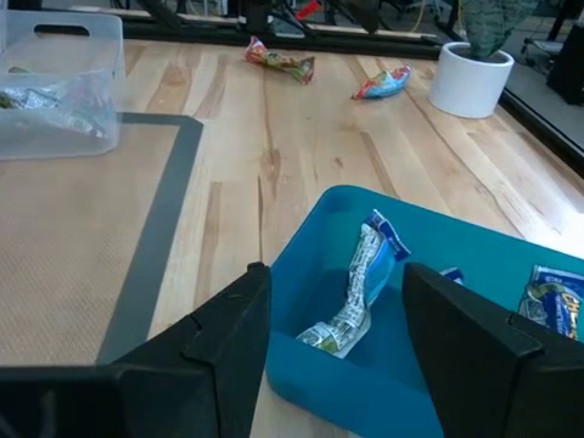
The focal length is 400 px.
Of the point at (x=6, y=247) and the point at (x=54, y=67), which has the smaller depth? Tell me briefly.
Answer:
The point at (x=6, y=247) is closer.
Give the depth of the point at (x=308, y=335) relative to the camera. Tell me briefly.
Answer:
Maybe 20.5 cm.
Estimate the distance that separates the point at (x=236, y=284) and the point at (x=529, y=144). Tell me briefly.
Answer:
Estimated: 51.4 cm.
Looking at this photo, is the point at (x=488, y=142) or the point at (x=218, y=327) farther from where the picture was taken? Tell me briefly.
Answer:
I'd go with the point at (x=488, y=142).
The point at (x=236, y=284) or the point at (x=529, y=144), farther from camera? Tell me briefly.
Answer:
the point at (x=529, y=144)
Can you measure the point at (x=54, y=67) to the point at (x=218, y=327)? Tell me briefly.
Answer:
The distance is about 58.0 cm.
